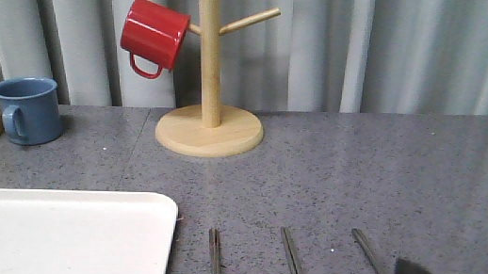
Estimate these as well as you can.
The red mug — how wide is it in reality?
6.8 centimeters

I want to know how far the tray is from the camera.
42.8 centimeters

